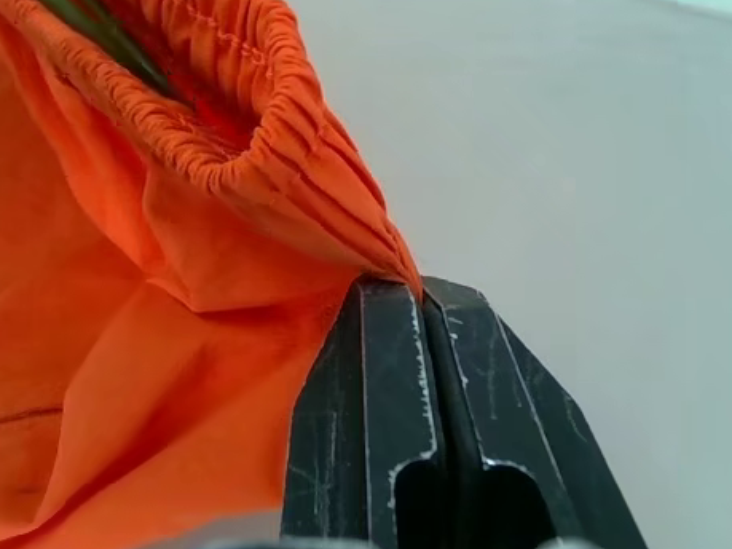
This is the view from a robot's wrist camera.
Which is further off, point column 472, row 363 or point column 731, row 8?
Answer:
Point column 731, row 8
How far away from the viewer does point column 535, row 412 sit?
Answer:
Around 64 millimeters
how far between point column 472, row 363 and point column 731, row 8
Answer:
Around 291 millimeters
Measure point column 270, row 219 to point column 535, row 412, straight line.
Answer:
Around 41 millimeters
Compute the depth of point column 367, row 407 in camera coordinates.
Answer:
Around 63 millimeters
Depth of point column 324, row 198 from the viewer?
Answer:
Around 79 millimeters
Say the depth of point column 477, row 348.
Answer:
Around 70 millimeters
